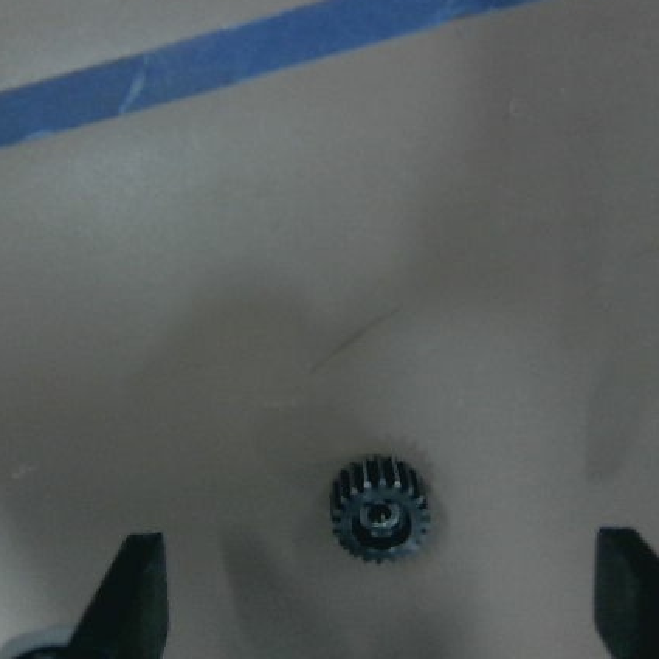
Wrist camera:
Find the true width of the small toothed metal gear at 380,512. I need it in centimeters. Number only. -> 2.1
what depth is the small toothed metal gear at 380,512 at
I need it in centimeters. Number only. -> 16.5
